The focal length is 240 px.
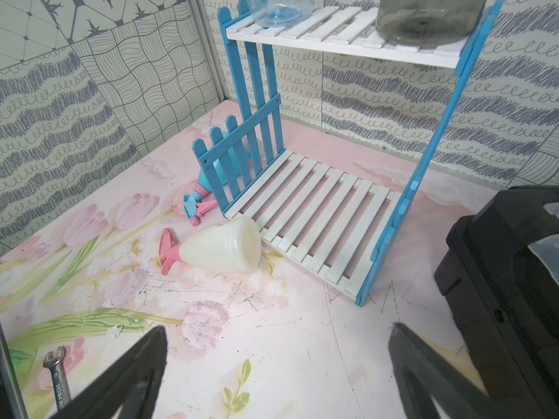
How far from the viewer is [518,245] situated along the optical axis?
0.210 m

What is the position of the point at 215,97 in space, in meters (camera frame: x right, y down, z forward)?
(-0.227, -0.369, 0.818)

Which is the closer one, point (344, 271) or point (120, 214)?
point (344, 271)

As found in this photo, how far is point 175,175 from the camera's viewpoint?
1.892ft

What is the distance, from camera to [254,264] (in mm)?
369

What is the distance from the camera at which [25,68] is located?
441 mm

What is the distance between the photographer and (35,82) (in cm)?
45.8

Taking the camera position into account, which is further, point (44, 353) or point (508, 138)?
point (508, 138)

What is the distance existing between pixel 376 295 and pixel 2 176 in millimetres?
757

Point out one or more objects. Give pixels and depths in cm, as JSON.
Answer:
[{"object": "big black toolbox", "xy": [531, 289], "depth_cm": 20.4}, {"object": "wrench", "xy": [57, 377], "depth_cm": 33.2}, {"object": "shelf rack", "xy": [320, 218], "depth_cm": 42.5}, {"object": "white bottle", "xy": [223, 249], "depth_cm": 34.4}]

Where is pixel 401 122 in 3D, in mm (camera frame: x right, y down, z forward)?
(263, -175, 506)

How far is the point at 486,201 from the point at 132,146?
33.17 inches

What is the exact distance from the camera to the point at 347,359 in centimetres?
31.2

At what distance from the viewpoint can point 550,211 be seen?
20.4 centimetres

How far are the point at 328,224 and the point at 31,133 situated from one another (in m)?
0.643

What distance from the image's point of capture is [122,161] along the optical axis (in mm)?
653

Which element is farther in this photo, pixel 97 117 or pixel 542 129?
pixel 97 117

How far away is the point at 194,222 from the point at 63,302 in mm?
251
